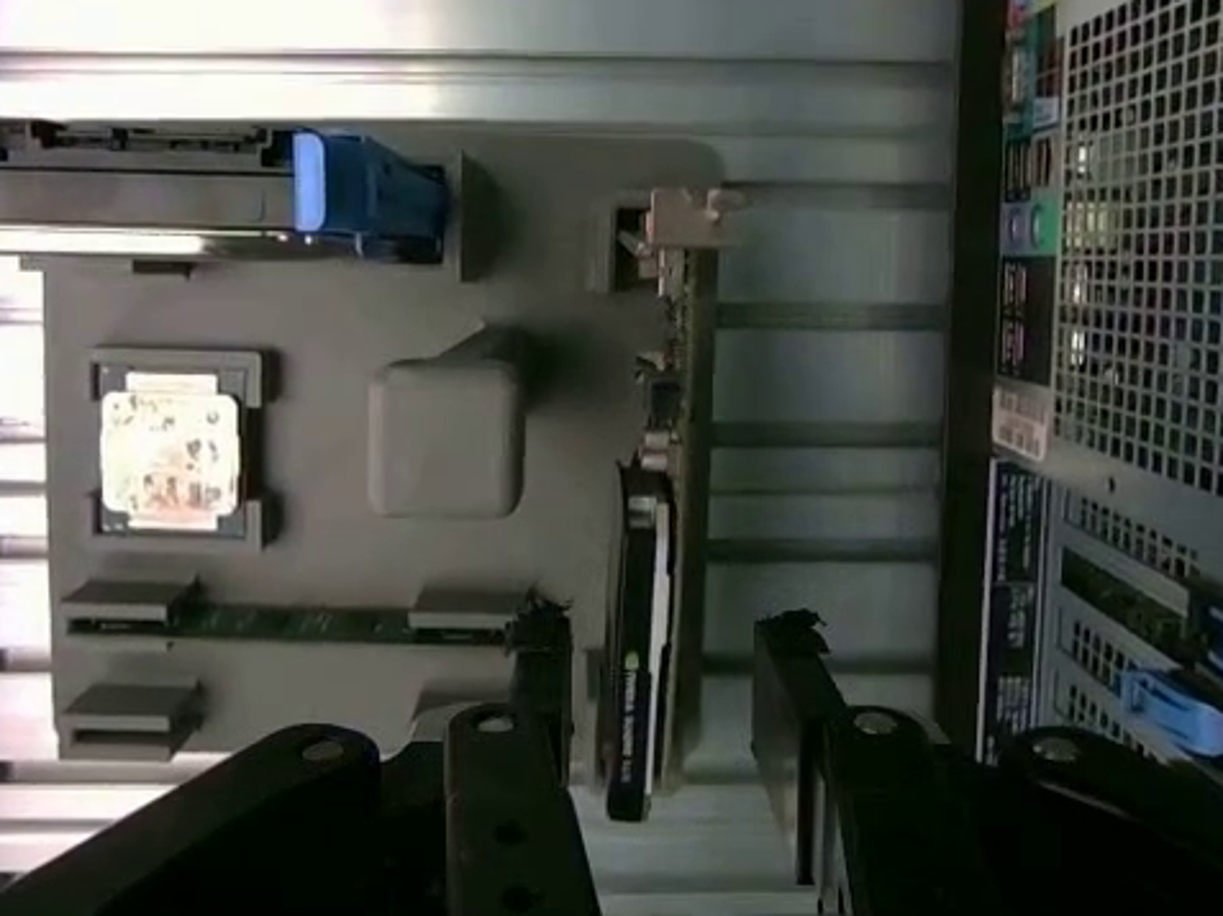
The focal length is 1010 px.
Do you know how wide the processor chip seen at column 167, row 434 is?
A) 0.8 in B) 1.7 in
B)
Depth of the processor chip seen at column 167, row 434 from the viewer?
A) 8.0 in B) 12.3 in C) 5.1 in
B)
